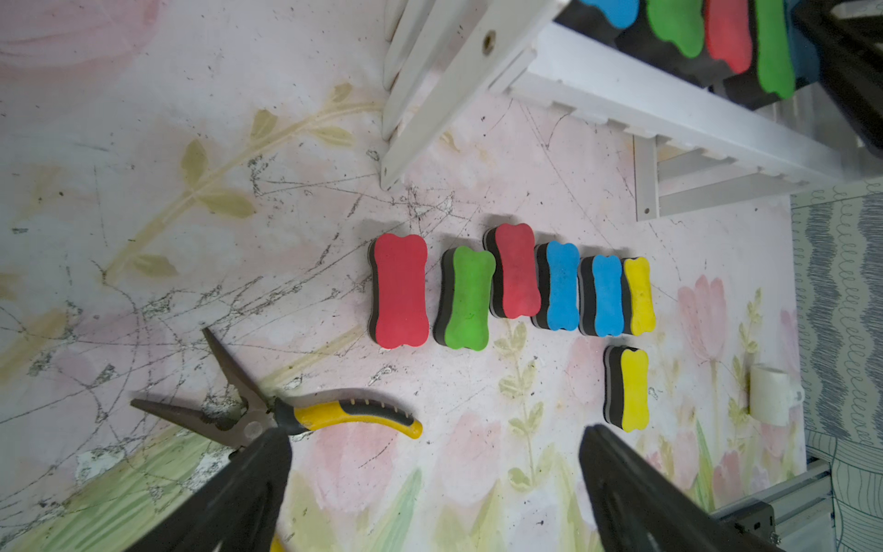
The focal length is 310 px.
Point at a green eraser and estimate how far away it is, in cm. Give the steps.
Pixel: (467, 267)
Opposite edges: (441, 296), (489, 300)
Size in pixels = sqrt((489 - 441)^2 + (300 - 296)^2) = 48 px
Physical size ≈ 3.7 cm
Depth = focal length * physical size / size in pixels = 310 * 3.7 / 48 = 23.9 cm
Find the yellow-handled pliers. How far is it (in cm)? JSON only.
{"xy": [234, 434], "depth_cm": 17.3}
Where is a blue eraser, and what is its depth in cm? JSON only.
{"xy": [556, 255], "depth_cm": 26.8}
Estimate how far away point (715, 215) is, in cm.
40.7
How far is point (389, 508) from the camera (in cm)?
21.5
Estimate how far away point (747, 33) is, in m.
0.144
